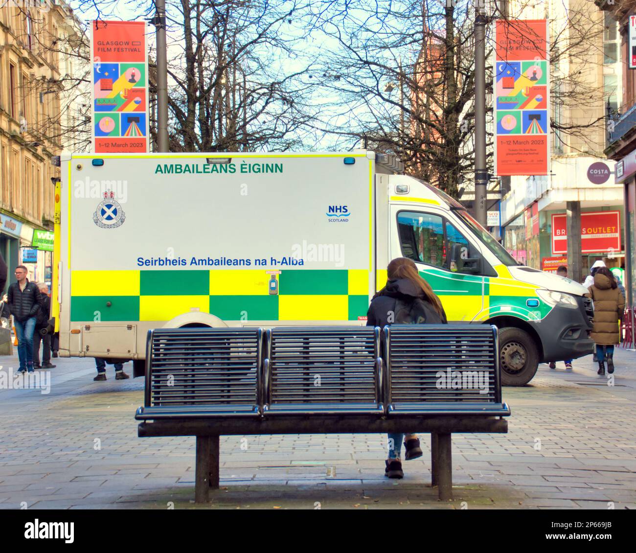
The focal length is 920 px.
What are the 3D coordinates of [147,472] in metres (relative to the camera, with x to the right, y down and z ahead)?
(-1.20, 1.37, 6.50)

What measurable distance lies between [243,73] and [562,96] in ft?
23.3

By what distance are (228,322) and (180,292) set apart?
2.41 ft

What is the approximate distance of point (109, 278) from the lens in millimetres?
12172

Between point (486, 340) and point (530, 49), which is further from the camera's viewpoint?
point (530, 49)

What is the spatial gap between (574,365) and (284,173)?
840 cm

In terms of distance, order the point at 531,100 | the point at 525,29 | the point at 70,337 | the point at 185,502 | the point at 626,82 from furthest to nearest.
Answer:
the point at 626,82
the point at 531,100
the point at 70,337
the point at 525,29
the point at 185,502

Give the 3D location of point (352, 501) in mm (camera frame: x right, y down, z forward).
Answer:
(197, 1302, 5355)

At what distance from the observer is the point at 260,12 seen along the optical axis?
496 inches

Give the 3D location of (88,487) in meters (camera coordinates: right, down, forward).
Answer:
(-1.48, 1.36, 5.96)

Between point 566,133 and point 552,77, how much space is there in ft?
4.13

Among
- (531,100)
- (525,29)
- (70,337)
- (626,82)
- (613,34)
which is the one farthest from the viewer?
(613,34)

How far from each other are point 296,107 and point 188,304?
9.12 metres

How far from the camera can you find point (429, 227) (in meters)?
12.6

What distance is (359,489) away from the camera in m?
5.72

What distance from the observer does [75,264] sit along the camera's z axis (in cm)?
1220

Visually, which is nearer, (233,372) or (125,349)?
(233,372)

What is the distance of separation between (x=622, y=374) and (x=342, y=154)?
6.58m

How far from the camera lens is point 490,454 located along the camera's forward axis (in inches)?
280

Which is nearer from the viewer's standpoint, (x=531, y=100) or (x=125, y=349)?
(x=125, y=349)

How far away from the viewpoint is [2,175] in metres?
37.6

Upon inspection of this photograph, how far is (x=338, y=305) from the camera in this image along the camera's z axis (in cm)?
1206

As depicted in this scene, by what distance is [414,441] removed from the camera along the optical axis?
6.26 meters
